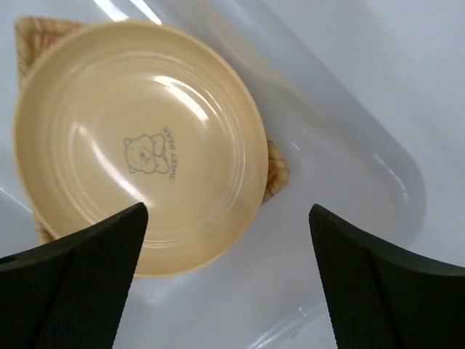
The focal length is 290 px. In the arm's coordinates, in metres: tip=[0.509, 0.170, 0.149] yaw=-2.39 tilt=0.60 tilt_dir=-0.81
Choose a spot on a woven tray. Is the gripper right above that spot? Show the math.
Woven tray: pixel (36, 33)
Where the gripper would land: (233, 167)
Offset right in the image ≈ -0.143 m
Offset up in the image ≈ 0.101 m
Image right, in the arm's axes = (cos(yaw), sin(yaw)) = (cos(-2.39), sin(-2.39)) = (-0.731, -0.683)
Image up, in the arm's axes = (-sin(yaw), cos(yaw)) = (0.683, -0.731)
Move = offset right × image right + offset up × image up = -0.143 × (-0.731, -0.683) + 0.101 × (0.683, -0.731) = (0.174, 0.024) m
Target = tip + move = (0.509, 0.170) + (0.174, 0.024) = (0.683, 0.194) m
Distance to move = √(0.174² + 0.024²) = 0.176 m
Lined up (within 0.02 m)? 0.176 ≥ 0.02, so no
